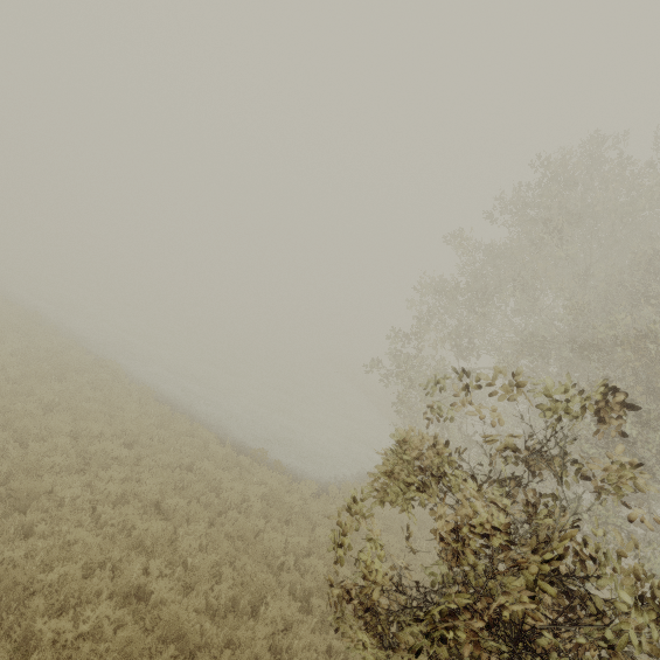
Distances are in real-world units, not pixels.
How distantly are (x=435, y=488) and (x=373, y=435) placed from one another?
77.5 feet

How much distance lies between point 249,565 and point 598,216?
16.7 metres

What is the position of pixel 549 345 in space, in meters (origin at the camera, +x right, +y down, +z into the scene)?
(7.30, 0.55, 12.25)

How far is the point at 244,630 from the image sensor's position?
20.6ft

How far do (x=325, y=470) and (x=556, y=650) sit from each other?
1363cm

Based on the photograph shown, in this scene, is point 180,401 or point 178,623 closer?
point 178,623

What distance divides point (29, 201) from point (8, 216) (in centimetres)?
2189

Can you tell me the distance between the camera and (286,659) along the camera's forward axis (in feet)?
20.2

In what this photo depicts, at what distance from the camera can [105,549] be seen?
669cm

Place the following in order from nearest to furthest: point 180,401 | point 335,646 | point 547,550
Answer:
point 547,550, point 335,646, point 180,401

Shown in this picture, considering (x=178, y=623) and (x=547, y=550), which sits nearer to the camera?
(x=547, y=550)

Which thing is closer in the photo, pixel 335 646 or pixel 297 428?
pixel 335 646

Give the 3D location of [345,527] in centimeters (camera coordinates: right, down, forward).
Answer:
(17, 215, 394)

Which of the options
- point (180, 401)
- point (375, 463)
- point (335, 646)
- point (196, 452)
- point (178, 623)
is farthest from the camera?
point (375, 463)

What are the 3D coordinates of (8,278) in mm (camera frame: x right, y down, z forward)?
(-21271, -3293, 25414)

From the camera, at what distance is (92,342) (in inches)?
764

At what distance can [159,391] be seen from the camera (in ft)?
54.3

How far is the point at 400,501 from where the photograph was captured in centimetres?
376
